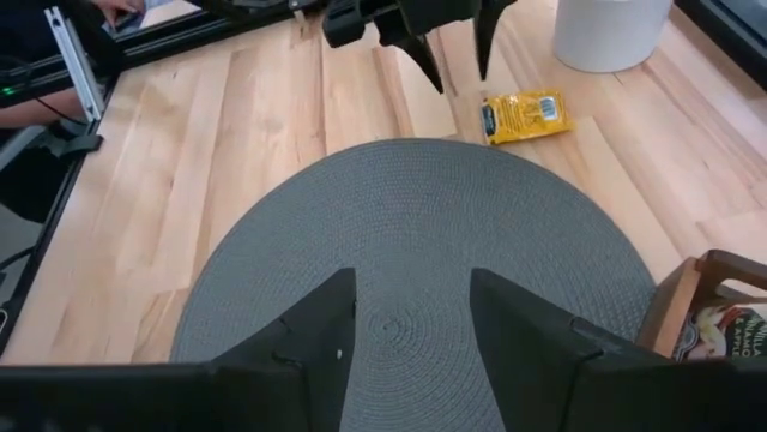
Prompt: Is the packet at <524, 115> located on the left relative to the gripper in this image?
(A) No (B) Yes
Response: A

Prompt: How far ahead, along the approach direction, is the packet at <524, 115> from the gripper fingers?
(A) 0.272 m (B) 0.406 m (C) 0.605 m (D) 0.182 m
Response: A

